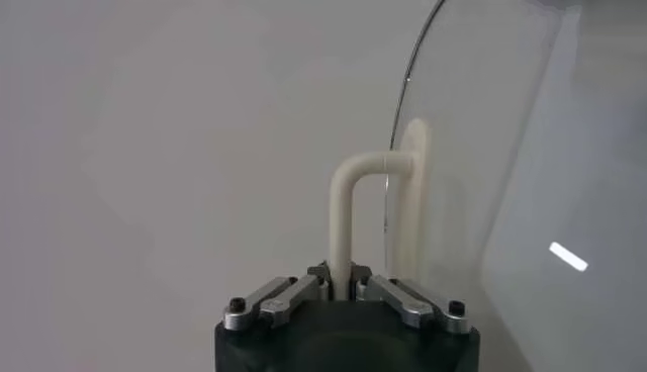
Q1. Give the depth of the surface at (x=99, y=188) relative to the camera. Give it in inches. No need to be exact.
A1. about 23 in

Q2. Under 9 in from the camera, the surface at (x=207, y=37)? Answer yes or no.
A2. no

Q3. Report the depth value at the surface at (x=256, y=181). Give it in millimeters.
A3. about 574 mm

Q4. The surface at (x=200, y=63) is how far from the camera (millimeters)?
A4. about 499 mm

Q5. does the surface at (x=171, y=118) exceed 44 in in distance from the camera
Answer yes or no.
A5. no

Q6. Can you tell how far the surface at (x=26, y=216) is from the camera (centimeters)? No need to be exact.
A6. about 62 cm

